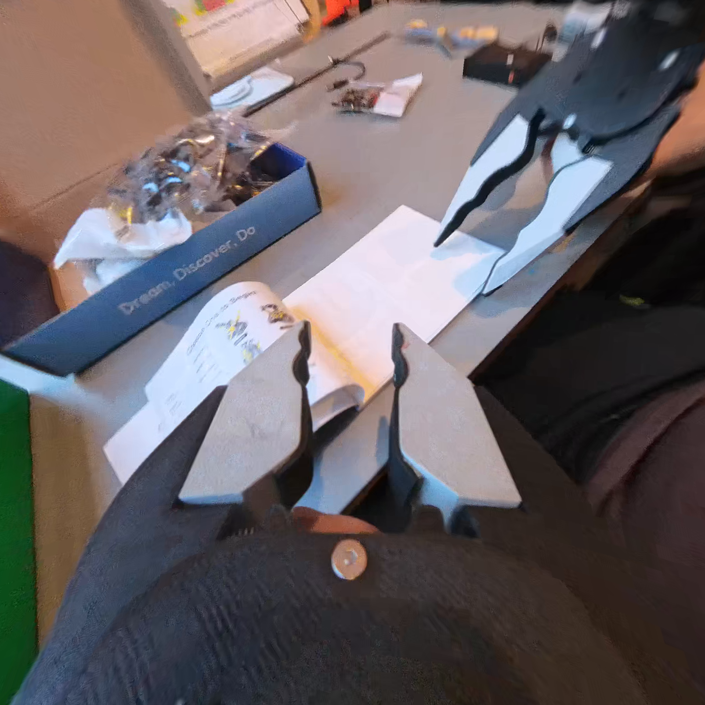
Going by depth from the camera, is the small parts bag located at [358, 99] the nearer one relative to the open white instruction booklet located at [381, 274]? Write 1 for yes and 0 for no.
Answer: 0
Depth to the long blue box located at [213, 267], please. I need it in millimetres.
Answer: I'd estimate 310 mm.
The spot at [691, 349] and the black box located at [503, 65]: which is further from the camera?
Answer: The black box located at [503, 65] is the more distant one.
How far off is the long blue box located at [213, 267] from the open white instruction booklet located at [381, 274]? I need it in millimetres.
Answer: It's about 176 mm.
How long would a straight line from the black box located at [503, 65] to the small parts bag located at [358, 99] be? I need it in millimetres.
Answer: Roughly 206 mm.
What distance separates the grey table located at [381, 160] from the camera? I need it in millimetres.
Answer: About 385 mm from the camera.
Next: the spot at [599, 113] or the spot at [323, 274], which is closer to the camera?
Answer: It's the spot at [599, 113].
